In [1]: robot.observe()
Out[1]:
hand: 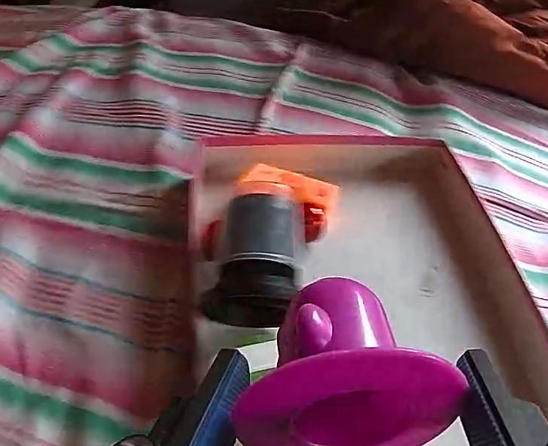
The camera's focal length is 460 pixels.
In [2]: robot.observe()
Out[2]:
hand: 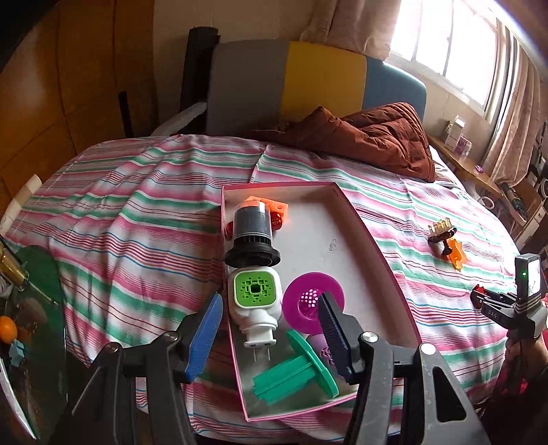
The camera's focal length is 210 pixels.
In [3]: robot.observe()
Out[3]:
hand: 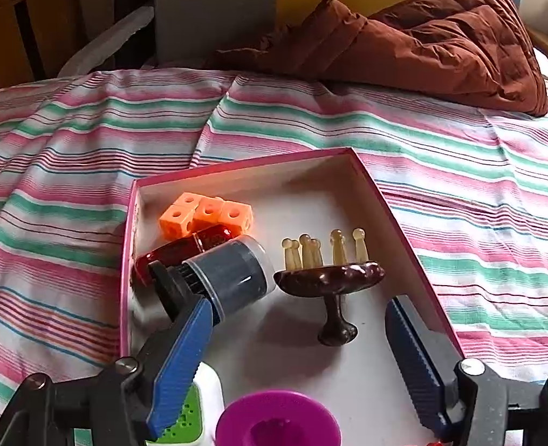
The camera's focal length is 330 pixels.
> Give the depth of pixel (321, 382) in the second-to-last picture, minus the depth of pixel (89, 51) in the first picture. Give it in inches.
-12.3 inches
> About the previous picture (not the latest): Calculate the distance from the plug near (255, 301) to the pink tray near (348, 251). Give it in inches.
6.2 inches
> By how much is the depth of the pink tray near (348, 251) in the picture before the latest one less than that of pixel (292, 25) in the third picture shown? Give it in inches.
21.0 inches
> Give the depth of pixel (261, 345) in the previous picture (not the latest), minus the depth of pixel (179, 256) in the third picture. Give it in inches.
-1.8 inches
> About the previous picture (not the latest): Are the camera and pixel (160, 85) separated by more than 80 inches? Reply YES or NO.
NO
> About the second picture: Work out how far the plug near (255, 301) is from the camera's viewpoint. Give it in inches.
6.9 inches
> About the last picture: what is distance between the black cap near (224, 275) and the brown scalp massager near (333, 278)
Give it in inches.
2.3 inches
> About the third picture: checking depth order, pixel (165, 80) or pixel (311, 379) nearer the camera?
pixel (311, 379)
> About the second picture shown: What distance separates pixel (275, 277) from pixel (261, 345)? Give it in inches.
2.5 inches
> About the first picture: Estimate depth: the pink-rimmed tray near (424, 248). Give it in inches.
11.5 inches
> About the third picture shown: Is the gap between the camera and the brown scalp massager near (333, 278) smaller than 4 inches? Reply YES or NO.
NO
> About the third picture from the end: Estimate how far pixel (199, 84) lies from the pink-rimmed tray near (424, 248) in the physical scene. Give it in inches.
10.1 inches
